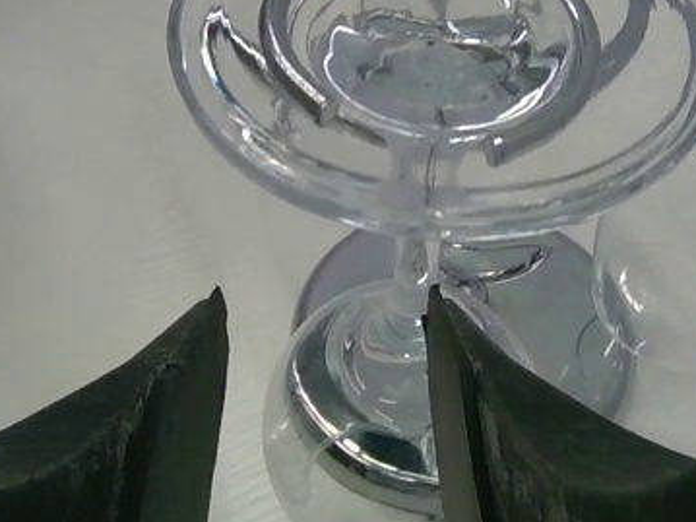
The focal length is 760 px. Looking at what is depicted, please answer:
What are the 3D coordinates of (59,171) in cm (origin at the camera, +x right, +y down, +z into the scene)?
(-16.1, -5.0, 42.4)

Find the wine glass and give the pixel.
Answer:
[442,59]

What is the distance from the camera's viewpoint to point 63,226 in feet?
1.303

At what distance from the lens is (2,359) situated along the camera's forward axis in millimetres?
346

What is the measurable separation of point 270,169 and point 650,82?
47 millimetres

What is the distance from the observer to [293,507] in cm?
29.6

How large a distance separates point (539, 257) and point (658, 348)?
0.062 metres

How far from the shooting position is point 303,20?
0.100 metres

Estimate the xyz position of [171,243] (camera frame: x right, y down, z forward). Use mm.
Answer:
(-89, -9, 385)

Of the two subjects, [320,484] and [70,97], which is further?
[70,97]

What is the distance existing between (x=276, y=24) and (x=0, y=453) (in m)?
0.060

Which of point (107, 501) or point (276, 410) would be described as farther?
point (276, 410)

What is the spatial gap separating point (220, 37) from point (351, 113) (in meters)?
0.020

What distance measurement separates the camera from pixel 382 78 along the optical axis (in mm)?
97

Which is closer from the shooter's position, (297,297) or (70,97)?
(297,297)

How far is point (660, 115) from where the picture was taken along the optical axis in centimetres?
8.8

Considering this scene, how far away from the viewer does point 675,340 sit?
0.309 m

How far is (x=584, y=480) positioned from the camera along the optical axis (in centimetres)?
6.5
